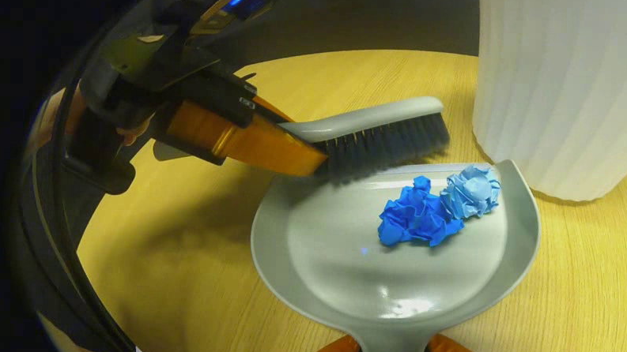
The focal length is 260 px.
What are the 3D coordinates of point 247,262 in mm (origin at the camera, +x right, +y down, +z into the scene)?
(-76, 99, 252)

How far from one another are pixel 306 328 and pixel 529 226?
0.20 m

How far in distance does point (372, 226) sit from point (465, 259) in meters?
0.08

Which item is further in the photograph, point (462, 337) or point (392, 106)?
point (392, 106)

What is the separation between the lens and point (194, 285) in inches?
10.18

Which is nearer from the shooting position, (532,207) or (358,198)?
(532,207)

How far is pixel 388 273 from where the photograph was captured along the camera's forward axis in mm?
157

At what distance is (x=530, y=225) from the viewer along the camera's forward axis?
118 mm

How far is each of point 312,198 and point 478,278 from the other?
152 mm

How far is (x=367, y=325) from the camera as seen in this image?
12.0 centimetres

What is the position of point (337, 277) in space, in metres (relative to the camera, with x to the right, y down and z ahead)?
(0.014, 0.081, 0.167)

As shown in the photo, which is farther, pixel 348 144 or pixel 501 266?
pixel 348 144

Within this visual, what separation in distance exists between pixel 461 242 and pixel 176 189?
43.7 centimetres

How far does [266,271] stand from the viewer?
0.15 metres

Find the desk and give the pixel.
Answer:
(595, 302)

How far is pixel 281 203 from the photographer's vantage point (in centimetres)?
21.2

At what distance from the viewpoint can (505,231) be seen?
0.462 ft

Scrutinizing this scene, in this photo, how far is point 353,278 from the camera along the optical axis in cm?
16.3
